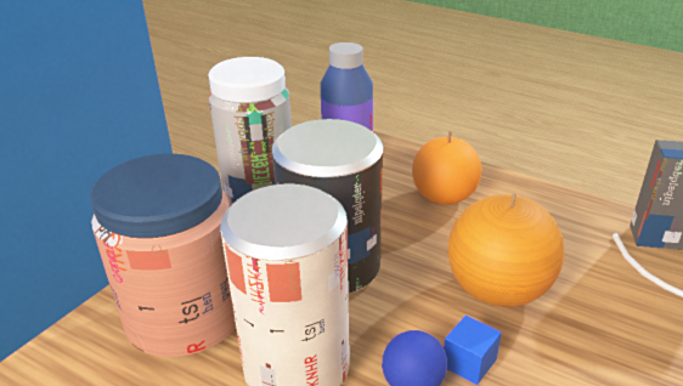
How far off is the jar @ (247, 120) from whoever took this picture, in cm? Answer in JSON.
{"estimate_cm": 47.0}
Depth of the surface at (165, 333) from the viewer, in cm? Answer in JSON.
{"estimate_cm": 39.7}
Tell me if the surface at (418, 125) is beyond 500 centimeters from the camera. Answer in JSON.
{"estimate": false}
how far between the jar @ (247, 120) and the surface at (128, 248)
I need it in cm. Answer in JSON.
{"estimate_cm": 14.5}
